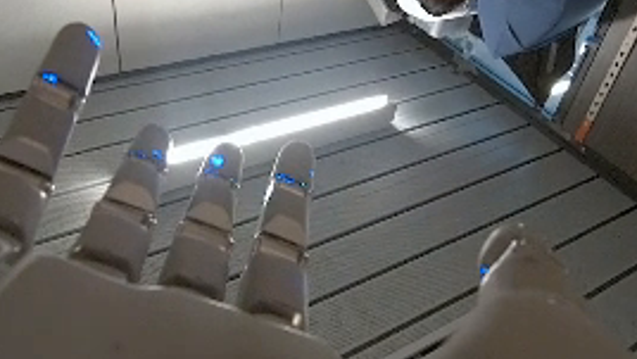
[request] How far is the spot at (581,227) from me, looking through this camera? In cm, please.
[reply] 228.9cm
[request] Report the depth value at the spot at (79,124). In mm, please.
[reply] 2231mm
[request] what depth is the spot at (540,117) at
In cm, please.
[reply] 278.1cm
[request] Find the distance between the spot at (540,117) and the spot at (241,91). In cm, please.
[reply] 154.3cm
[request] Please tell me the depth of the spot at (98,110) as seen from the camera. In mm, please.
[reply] 2318mm
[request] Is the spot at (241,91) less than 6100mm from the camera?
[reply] Yes
